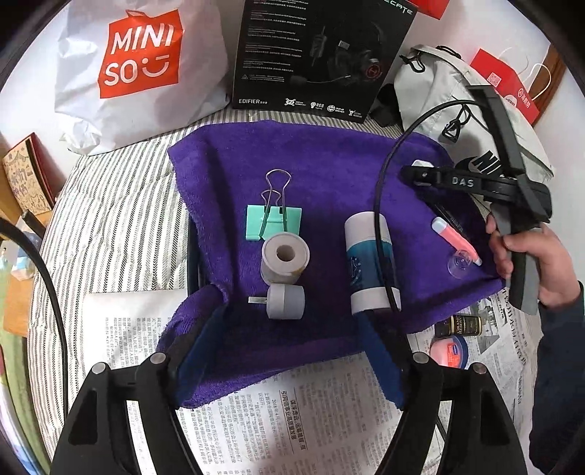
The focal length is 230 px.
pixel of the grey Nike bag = Not found
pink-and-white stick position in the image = 456,239
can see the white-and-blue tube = 1
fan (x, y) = Not in the image
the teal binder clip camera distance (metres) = 0.17
